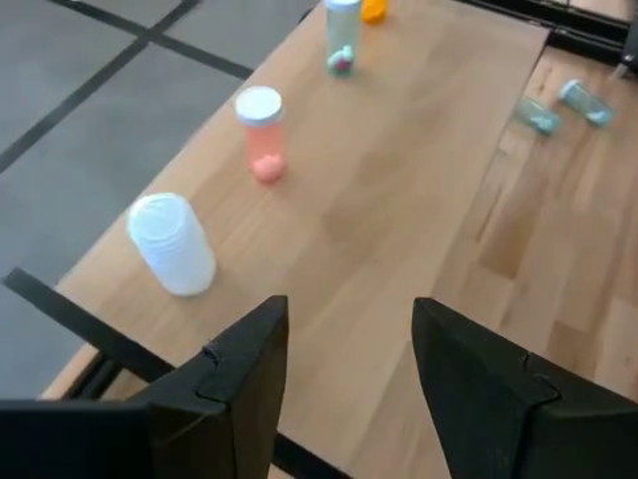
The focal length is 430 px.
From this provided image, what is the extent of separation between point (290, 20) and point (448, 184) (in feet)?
6.358

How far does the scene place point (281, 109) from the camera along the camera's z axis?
0.243m

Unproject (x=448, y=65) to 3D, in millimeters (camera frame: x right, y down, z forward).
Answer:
(105, -141, 349)

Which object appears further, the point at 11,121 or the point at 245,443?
the point at 11,121

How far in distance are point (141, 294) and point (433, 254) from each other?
17.5 cm

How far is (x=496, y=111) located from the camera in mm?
324

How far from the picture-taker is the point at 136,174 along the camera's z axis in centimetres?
151.2

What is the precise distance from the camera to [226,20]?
1.959 metres

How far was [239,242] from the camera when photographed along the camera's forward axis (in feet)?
0.876

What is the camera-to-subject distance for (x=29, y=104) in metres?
1.689

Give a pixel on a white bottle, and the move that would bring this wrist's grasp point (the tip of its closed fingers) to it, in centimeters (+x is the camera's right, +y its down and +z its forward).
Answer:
[169,242], offset (-8.1, -1.8, 9.5)

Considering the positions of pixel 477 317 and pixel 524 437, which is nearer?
pixel 524 437

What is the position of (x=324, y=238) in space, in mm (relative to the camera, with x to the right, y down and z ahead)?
(4, 0, 268)

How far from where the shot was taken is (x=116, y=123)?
1639mm

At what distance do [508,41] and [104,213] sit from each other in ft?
4.539

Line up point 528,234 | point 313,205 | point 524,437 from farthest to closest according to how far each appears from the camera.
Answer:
point 528,234 → point 313,205 → point 524,437

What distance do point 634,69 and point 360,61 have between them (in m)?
0.427

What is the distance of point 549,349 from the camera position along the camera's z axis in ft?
1.248
